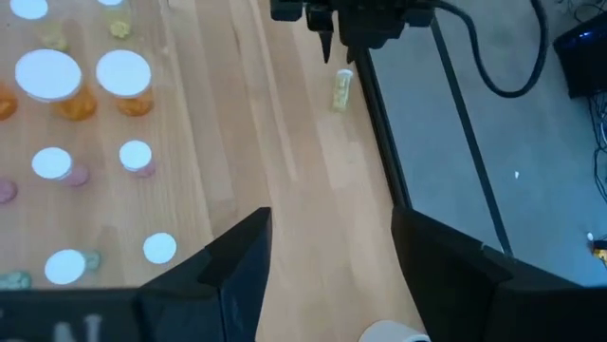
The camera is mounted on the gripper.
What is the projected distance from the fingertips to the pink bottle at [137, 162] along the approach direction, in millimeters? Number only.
164
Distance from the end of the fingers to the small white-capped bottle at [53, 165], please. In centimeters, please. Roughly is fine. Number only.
26
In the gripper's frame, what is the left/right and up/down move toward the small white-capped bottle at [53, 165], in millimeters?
217 to the left, then 29 down
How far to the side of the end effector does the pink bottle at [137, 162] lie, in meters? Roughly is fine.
0.16 to the left
